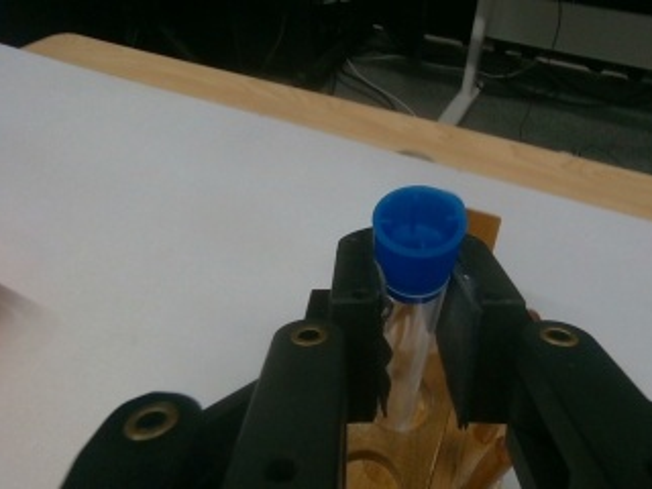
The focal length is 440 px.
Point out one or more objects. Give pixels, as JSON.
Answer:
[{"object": "clear test tube", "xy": [418, 233]}]

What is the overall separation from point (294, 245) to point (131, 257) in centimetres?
11.2

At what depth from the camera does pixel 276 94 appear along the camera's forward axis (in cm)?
51.3

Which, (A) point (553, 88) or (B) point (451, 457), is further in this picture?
(A) point (553, 88)

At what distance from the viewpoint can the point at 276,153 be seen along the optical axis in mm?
397

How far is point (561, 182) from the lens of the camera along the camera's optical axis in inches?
15.17

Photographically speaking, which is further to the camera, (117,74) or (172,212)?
(117,74)

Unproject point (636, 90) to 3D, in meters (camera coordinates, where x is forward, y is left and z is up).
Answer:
(1.697, -1.271, 0.631)

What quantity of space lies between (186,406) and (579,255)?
0.311m

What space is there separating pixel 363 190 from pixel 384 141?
0.352ft

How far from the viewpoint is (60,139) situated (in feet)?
1.386

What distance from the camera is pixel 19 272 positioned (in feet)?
1.021

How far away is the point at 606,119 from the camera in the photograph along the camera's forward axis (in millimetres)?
1575

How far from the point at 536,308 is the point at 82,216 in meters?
0.330

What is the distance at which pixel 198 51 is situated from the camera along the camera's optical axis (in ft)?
5.184

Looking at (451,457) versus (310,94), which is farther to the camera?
(310,94)

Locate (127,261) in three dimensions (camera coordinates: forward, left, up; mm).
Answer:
(314, 134, -12)

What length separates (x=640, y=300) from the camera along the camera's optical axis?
0.884 feet
